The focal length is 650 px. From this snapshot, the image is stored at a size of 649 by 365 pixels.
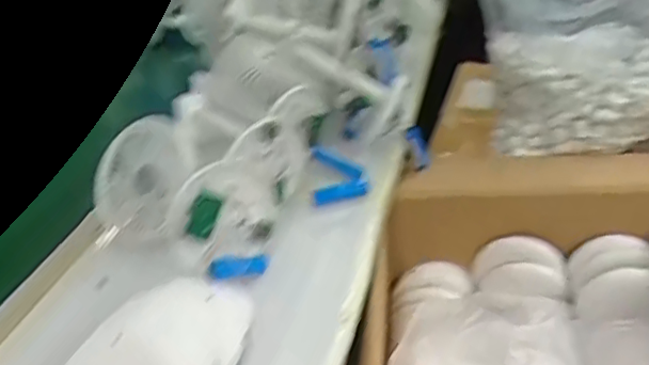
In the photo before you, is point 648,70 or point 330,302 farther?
point 648,70

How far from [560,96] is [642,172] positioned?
199 millimetres

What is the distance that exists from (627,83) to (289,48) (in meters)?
0.463

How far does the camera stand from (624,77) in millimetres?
884

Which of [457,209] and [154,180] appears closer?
[154,180]

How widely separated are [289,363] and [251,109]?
1.059ft

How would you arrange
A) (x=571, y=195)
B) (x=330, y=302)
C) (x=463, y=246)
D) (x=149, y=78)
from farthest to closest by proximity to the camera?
(x=149, y=78), (x=463, y=246), (x=571, y=195), (x=330, y=302)

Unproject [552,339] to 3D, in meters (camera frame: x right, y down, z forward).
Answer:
(0.258, 0.178, 0.740)

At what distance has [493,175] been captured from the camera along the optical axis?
88.5cm

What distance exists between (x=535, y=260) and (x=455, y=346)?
0.160m

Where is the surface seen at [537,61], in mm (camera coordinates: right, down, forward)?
(315, -179, 965)

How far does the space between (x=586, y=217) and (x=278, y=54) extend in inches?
16.66

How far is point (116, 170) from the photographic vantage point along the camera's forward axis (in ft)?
2.365

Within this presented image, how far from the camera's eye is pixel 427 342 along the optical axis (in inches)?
28.86

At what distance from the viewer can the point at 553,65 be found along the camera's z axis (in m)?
0.950

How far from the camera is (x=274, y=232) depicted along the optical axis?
25.81 inches

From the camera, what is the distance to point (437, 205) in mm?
831

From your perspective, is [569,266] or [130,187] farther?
[569,266]

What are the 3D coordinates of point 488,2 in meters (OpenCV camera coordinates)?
(0.252, -0.277, 1.005)

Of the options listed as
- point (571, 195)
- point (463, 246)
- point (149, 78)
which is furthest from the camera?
point (149, 78)

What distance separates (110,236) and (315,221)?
22.0cm

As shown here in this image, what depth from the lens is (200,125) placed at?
2.549 ft

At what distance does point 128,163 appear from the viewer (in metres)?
0.715
